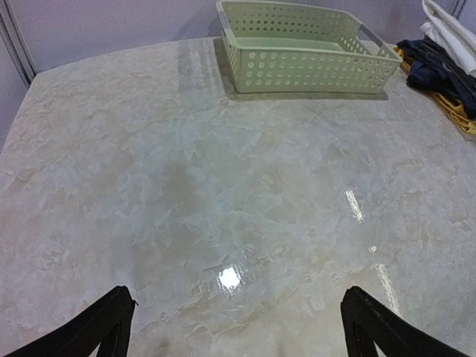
Question: Hand frame: the basket at (335, 57)'s up/down offset from the tool axis?
Answer: Estimate: 10.6 centimeters up.

Question: In the left-right direction, how far is the basket at (335, 57) from the fingers?
Answer: 13.9 centimeters right.

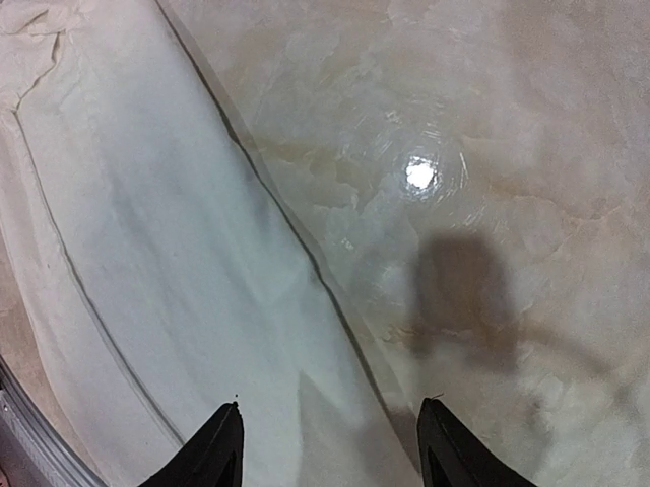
Question: In the left-right direction, how far is the white garment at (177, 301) from the fingers?
Answer: 8.2 centimeters left.

